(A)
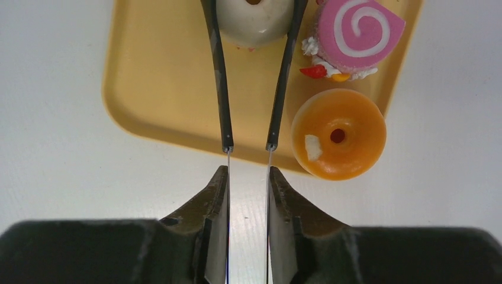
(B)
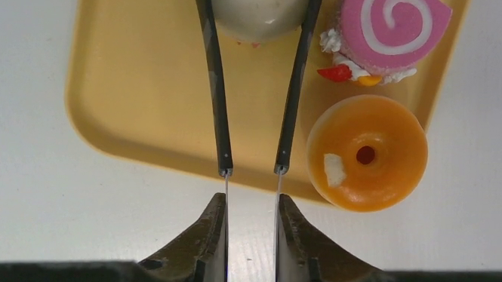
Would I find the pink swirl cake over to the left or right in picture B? Right
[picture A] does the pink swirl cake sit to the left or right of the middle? Right
